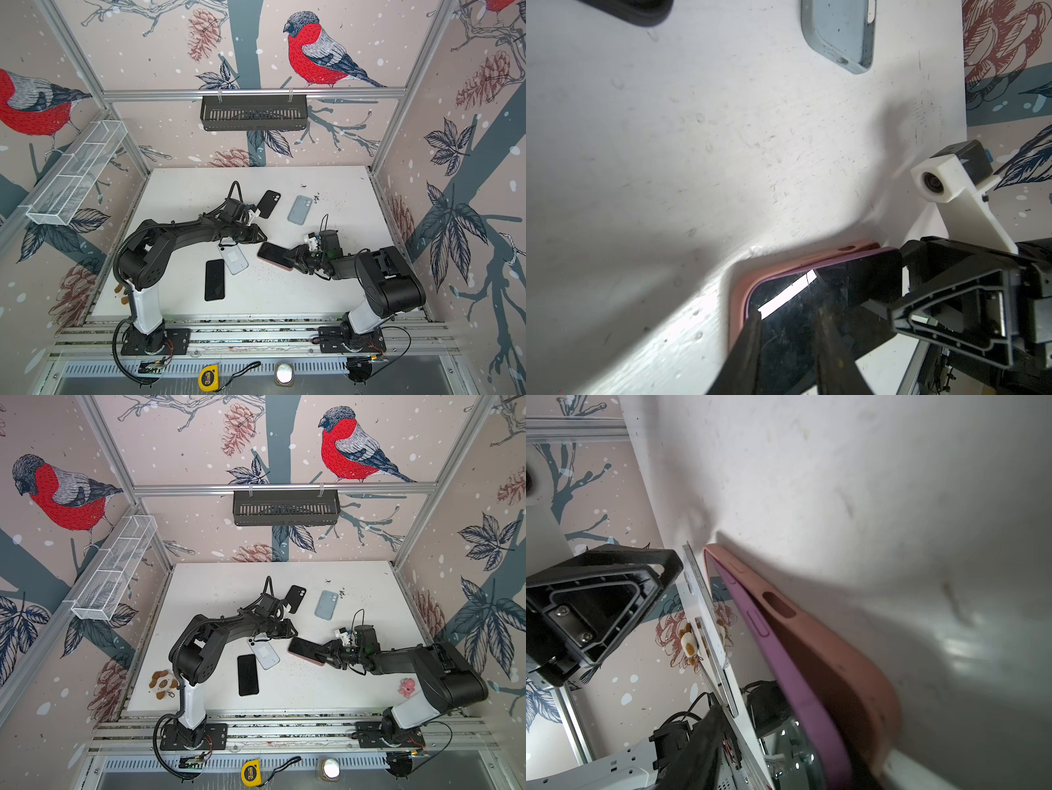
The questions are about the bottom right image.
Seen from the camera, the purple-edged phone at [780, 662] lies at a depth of 0.07 m.
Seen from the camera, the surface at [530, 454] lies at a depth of 0.13 m.
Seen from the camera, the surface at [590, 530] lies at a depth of 0.60 m.
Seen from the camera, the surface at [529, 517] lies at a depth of 0.14 m.
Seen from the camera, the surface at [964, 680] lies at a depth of 0.05 m.
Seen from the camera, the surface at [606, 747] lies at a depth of 0.63 m.
